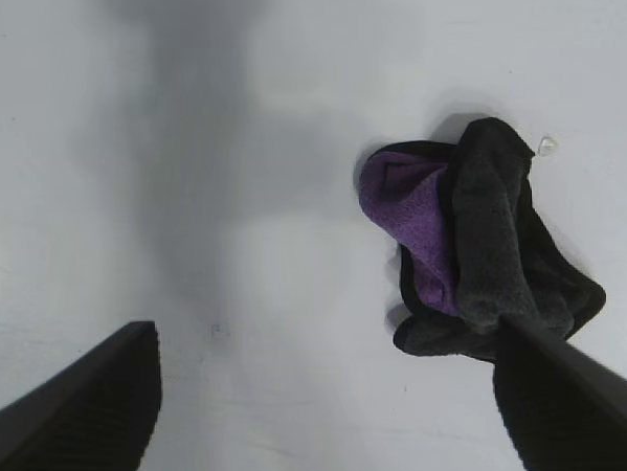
The camera is separated from the spot at column 454, row 34 by 28 cm.
The z-distance from the camera to the spot at column 416, row 240 is 26 cm.
distance from the spot at column 485, row 20 to the spot at column 544, row 294 is roughly 14 cm
The scene depth at the spot at column 336, row 107 is 30 cm.
